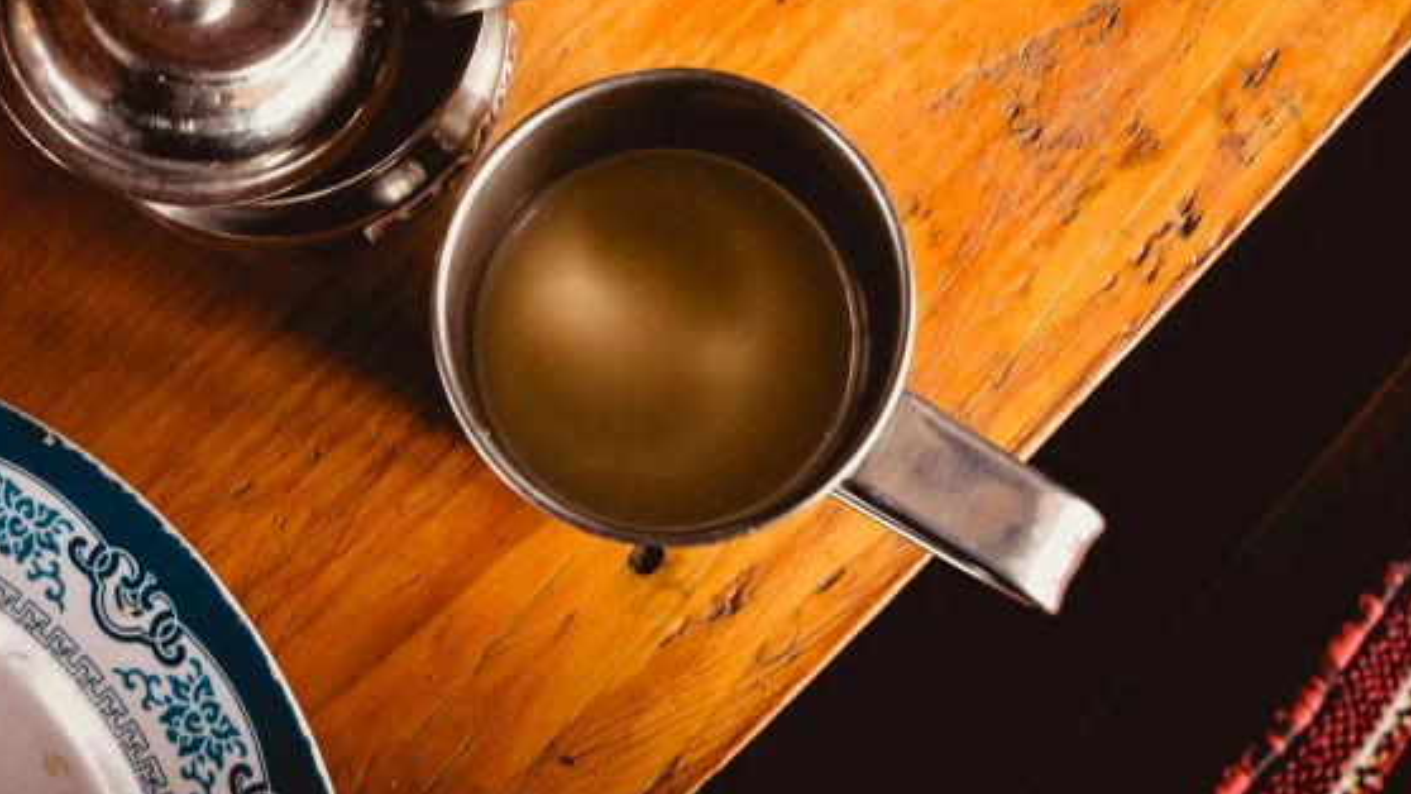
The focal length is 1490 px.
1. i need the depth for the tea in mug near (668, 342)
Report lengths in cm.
30.9
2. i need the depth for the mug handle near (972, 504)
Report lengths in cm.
24.8
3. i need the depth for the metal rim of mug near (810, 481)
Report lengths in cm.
24.4
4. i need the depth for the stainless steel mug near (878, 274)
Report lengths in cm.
27.1
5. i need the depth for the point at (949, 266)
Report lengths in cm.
31.5
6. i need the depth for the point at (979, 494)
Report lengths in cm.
24.8
